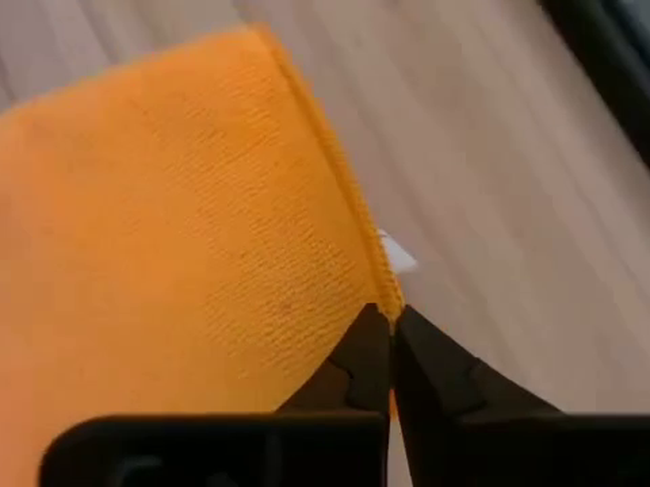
How far does pixel column 485, row 399 lie from the point of view of this shot, in mm? Write numbers in words. Answer: sixty-one millimetres
How far does pixel column 429, row 280 lie from the point of view of this shot, in mm? Write numbers in words. Answer: one hundred seventy-one millimetres
How far does pixel column 132, row 237 lie from the point of view of this shot, in mm? Write numbers in words. Answer: one hundred forty-four millimetres
How far does pixel column 374, row 363 lie from the point of view of this shot, in mm? Write numbers in words. Answer: seventy-three millimetres
How far does pixel column 287, row 363 lie from the point of view of this shot, in mm? Write numbers in words. Answer: one hundred thirty-one millimetres
How far does pixel column 3, row 336 lie from the point of view of this shot, in mm? Write numbers in words. Answer: one hundred forty-four millimetres
